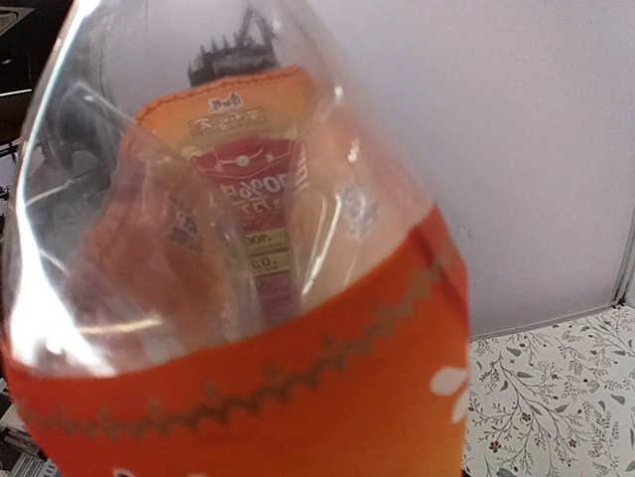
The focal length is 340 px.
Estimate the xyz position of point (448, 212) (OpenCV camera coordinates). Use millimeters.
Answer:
(219, -41, 542)

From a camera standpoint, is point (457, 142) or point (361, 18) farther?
point (457, 142)

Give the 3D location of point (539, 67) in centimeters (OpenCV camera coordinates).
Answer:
(36.1, -27.8, 42.5)

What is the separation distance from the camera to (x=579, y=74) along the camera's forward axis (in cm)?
41.9

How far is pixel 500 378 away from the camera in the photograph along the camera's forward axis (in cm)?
48.8

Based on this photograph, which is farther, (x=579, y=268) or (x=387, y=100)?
(x=579, y=268)

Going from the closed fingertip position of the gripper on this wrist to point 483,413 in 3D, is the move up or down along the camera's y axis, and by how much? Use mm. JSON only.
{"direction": "down", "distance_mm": 223}

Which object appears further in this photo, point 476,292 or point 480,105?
point 476,292

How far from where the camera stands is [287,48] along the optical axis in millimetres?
419

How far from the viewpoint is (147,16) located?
336 mm

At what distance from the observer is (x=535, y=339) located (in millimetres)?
544

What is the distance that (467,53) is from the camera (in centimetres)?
43.2

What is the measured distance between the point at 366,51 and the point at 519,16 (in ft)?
0.871

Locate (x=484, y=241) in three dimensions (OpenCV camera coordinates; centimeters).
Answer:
(29.8, 0.9, 56.0)

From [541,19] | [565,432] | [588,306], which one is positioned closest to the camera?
[565,432]

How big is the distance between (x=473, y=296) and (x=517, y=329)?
0.530 feet

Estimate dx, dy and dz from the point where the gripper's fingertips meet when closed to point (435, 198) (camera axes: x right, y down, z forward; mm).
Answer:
(189, -116, 440)

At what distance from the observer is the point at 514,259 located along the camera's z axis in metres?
0.571

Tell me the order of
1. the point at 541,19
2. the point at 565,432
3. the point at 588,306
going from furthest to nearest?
1. the point at 588,306
2. the point at 541,19
3. the point at 565,432

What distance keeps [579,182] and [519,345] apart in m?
0.330

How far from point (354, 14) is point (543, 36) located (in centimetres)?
31.6

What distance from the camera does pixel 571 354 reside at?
0.482 m

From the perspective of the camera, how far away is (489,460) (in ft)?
1.177

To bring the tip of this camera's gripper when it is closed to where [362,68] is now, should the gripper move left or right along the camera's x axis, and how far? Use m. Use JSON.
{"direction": "right", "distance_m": 0.063}

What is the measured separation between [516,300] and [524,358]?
0.440ft

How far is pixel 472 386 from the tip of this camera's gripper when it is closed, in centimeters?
51.2

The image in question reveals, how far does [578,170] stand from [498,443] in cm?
49.0
